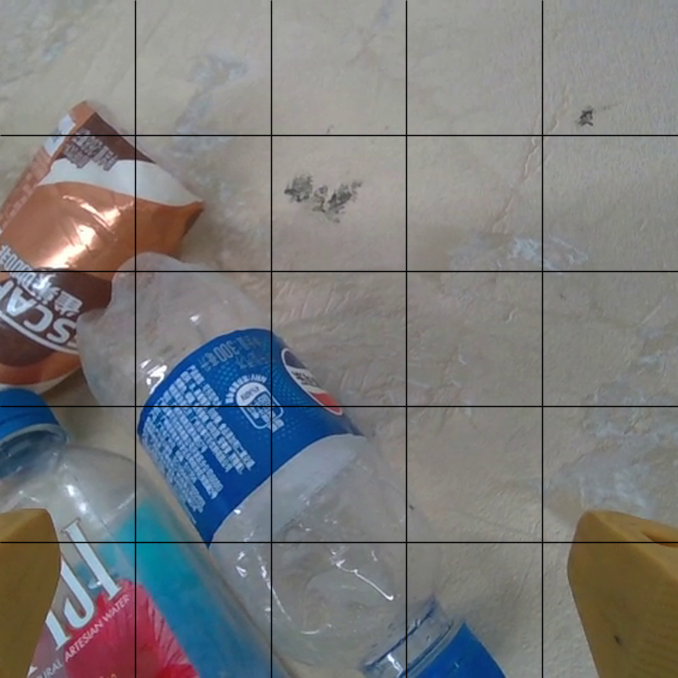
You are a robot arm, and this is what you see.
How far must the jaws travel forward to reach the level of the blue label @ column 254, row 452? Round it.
approx. 4 centimeters
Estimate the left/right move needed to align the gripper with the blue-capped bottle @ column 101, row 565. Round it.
6 centimeters to the left
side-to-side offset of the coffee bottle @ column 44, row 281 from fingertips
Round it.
9 centimeters to the left
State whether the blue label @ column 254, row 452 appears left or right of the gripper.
left
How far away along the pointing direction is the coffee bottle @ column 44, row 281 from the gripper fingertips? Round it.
approx. 10 centimeters
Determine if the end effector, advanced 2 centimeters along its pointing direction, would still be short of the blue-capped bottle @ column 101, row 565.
yes
